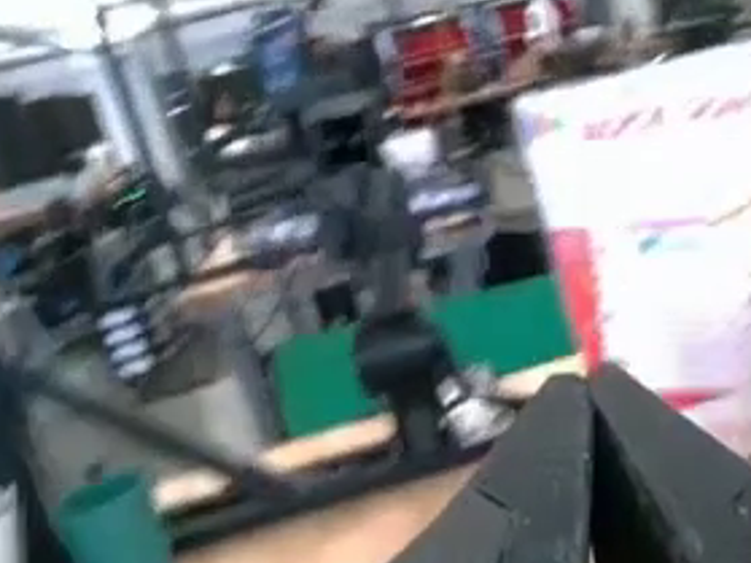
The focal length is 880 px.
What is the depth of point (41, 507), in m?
0.775
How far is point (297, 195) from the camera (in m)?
0.637
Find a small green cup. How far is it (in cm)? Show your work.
Position in the image: (109, 521)
Edges: (73, 555), (159, 525)
Size in the image = sqrt((159 - 73)**2 + (555 - 525)**2) = 91 px
True size ~ 7.4 cm
Distance from the camera = focal length * true size / size in the image = 880 * 7.4 / 91 = 71.6 cm
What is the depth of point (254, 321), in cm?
208.5
